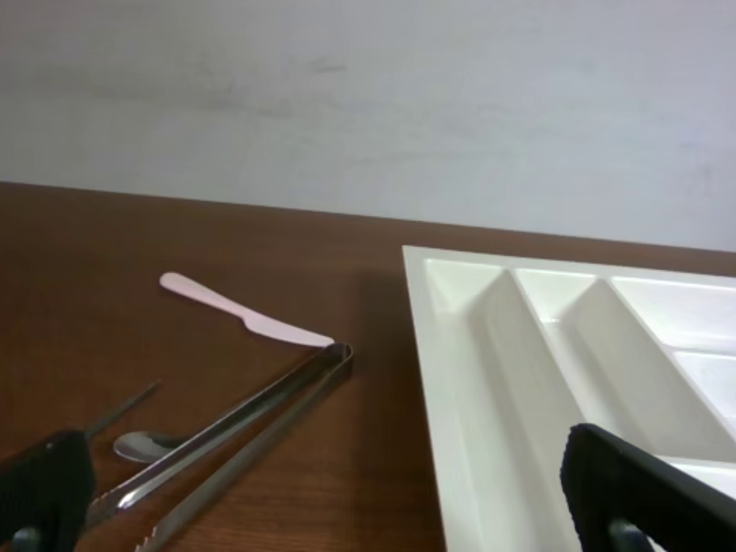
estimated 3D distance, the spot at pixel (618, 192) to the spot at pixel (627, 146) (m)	0.055
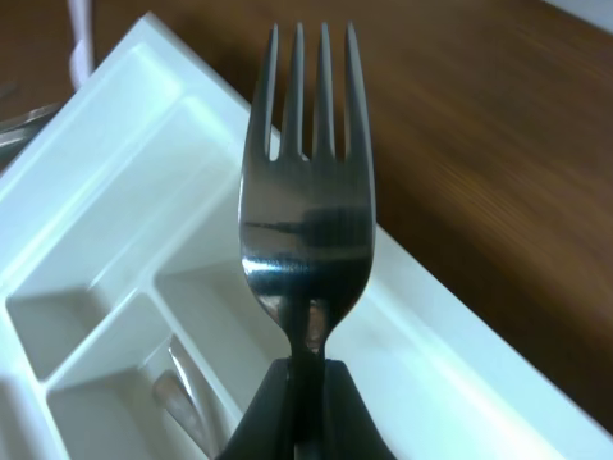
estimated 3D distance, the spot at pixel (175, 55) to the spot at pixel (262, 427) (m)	0.303
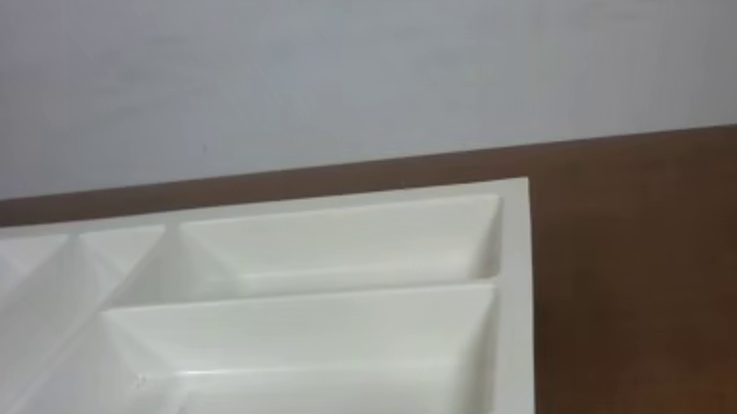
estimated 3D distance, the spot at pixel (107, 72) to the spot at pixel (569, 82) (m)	0.459
